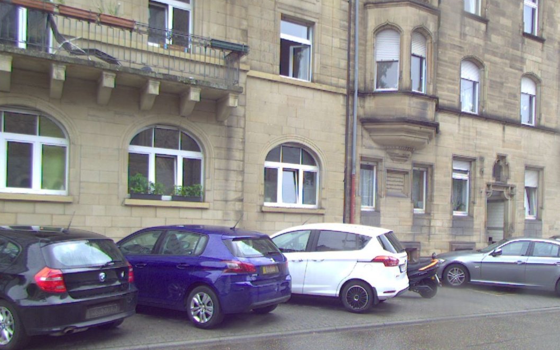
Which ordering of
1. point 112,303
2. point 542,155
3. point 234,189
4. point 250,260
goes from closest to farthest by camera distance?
1. point 112,303
2. point 250,260
3. point 234,189
4. point 542,155

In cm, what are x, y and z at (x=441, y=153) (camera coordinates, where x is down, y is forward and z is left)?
(-76, 1888, -592)

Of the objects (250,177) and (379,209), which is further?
(379,209)

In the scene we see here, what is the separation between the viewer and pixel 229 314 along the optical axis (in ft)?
27.9

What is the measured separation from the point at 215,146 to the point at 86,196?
11.4ft

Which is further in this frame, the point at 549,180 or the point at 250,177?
the point at 549,180

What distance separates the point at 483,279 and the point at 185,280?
8516mm

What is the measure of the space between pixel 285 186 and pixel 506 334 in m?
7.45

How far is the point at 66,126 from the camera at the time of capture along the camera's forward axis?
12.5 metres

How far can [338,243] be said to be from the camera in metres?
9.68

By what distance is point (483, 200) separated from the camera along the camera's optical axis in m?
21.6

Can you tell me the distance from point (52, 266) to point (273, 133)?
32.2 feet

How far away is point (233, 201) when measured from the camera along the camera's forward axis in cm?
1437

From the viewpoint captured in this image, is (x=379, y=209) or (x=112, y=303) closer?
(x=112, y=303)

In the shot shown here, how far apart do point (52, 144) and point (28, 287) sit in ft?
24.9

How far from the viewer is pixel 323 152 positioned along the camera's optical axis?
1637cm

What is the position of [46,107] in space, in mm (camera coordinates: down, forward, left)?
(-1432, 12376, 5267)

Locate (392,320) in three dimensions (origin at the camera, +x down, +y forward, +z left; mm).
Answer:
(2431, 8787, -1962)

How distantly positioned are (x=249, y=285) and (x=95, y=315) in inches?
86.9

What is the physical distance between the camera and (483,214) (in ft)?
70.7

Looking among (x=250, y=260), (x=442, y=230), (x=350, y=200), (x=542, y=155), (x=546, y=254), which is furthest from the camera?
(x=542, y=155)

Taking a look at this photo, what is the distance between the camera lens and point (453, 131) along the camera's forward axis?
19190mm

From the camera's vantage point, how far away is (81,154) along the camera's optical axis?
41.4 ft
